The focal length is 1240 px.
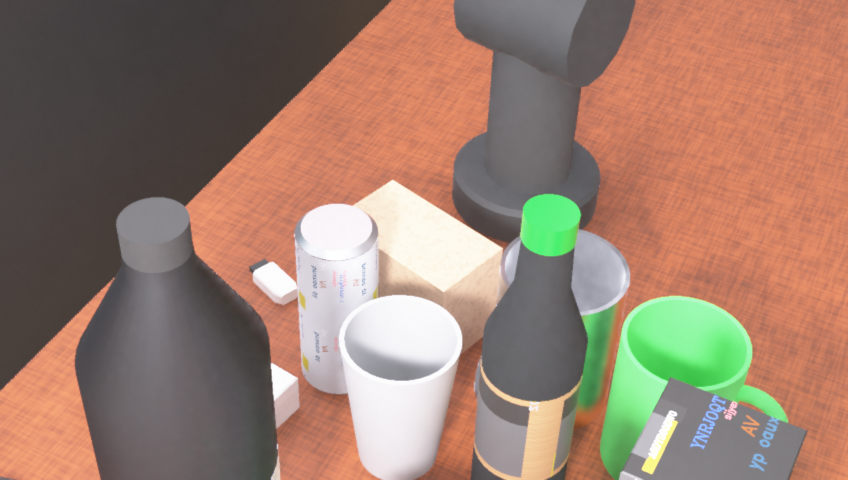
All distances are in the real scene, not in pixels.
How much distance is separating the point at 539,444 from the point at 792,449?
0.184m

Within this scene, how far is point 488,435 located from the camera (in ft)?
2.433

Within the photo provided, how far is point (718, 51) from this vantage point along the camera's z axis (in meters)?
1.190

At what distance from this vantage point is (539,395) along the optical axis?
2.297 ft

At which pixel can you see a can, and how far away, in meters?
(332, 285), 0.779 meters

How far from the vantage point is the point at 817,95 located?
1.140 meters

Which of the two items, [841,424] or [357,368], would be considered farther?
[841,424]

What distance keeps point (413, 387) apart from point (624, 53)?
1.852 feet

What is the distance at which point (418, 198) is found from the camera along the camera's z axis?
0.889 metres

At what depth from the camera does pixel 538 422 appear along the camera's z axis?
0.716 metres

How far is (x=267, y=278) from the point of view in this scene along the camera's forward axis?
0.919 meters

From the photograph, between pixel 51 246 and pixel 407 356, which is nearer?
pixel 407 356

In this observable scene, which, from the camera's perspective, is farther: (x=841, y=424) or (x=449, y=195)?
(x=449, y=195)

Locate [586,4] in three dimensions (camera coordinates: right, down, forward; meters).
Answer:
(0.109, -0.158, 0.833)

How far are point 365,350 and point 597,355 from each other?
0.149 m

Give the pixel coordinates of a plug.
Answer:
[274,282]

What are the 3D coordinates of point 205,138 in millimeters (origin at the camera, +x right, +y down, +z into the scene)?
(-258, -120, 1460)

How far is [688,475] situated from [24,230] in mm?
819

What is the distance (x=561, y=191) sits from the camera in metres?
0.970
